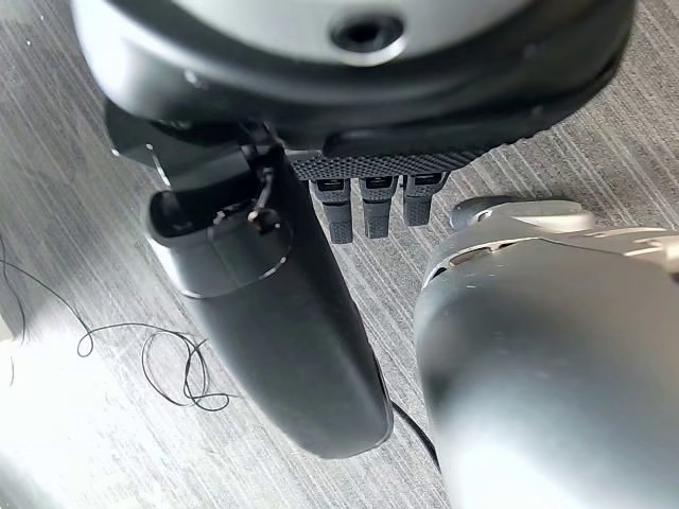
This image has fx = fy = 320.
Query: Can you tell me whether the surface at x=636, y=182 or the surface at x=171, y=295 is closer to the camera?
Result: The surface at x=636, y=182 is closer to the camera.
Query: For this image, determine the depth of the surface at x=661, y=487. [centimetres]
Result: 7.5cm, roughly.
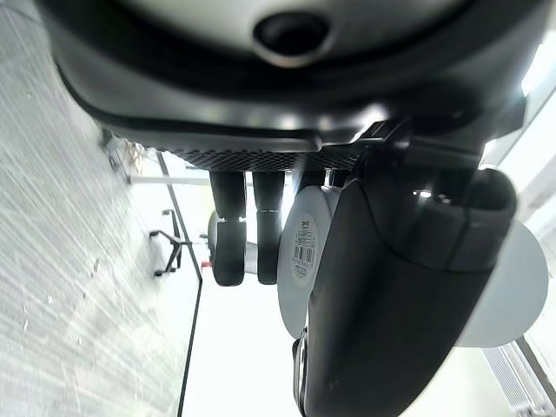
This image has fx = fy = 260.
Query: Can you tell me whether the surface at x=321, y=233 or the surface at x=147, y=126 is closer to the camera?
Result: The surface at x=147, y=126 is closer to the camera.
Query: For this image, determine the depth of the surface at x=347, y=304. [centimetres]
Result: 7.2cm, roughly.
